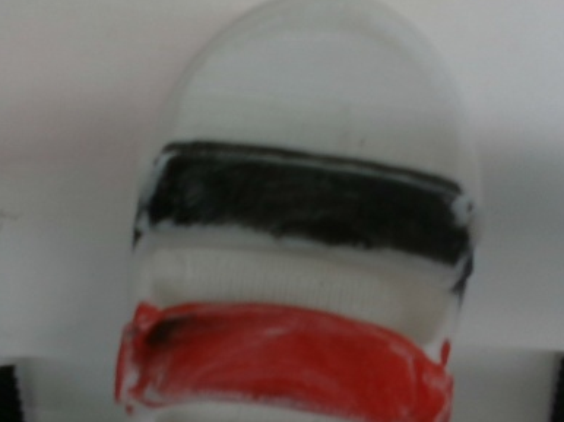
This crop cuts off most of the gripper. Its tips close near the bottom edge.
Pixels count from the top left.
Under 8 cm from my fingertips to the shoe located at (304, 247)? Yep
